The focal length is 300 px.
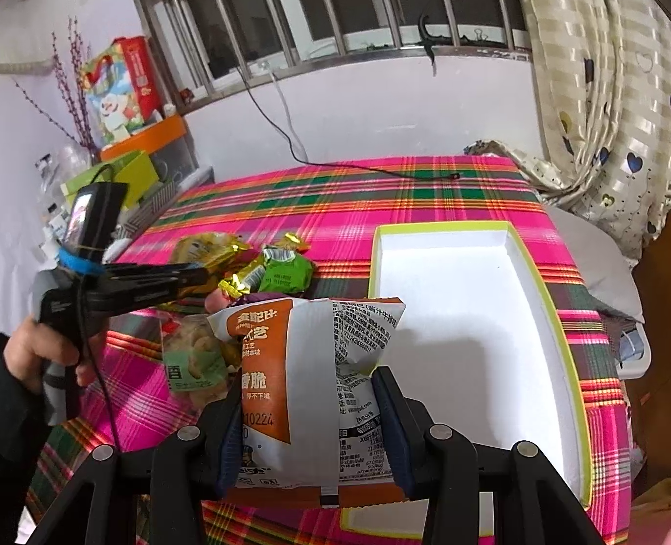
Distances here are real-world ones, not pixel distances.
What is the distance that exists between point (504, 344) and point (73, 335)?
0.345m

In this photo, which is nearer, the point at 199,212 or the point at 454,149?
the point at 199,212

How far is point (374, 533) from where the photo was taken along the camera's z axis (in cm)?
11.4

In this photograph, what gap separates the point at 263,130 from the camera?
798 millimetres

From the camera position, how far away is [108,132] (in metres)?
0.658

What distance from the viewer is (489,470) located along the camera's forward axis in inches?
2.38

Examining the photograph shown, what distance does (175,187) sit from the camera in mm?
758

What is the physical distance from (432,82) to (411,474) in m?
0.776

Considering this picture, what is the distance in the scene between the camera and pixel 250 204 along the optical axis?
1.751 feet

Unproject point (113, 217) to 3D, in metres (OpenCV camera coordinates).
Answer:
(-0.164, -0.045, 0.178)

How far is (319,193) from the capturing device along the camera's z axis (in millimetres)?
500

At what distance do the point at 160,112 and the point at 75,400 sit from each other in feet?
2.863

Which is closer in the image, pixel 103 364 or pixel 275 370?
pixel 275 370

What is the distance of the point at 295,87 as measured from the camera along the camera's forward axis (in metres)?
0.692

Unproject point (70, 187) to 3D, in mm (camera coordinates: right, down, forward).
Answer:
(-719, -258, 567)

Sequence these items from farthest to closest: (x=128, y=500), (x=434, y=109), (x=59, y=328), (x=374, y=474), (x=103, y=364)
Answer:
(x=434, y=109)
(x=103, y=364)
(x=59, y=328)
(x=374, y=474)
(x=128, y=500)

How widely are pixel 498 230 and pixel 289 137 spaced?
2.223ft
